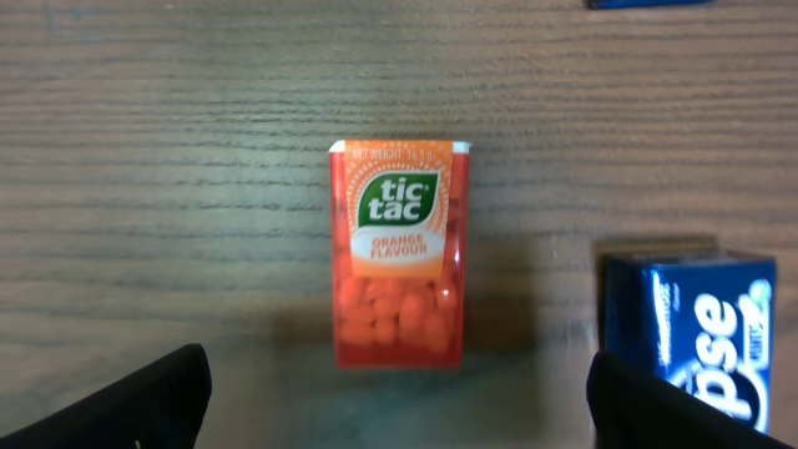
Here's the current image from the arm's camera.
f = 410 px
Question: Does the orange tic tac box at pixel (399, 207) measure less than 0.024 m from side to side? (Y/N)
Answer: N

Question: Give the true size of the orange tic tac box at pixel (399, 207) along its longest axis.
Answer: Roughly 0.059 m at its longest.

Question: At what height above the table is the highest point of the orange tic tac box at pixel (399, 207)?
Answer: It reaches 0.018 m.

